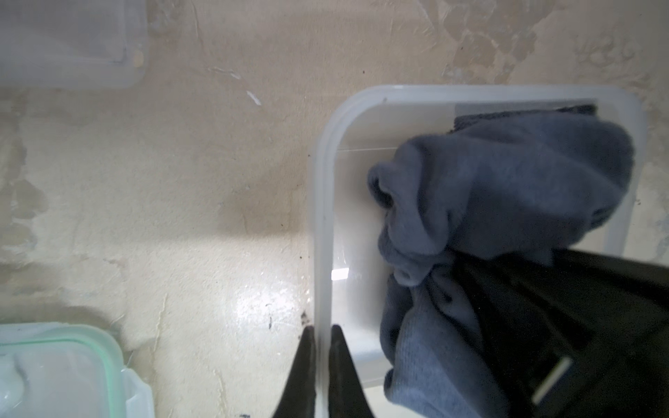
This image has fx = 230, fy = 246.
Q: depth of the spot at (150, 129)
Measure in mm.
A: 128 mm.
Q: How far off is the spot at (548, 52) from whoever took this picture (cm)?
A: 15.7 cm.
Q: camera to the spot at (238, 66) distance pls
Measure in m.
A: 0.131 m.
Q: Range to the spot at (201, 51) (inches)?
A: 5.0 in.
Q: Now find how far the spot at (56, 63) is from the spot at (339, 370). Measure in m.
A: 0.179 m.
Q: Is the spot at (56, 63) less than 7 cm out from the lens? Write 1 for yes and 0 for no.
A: 0
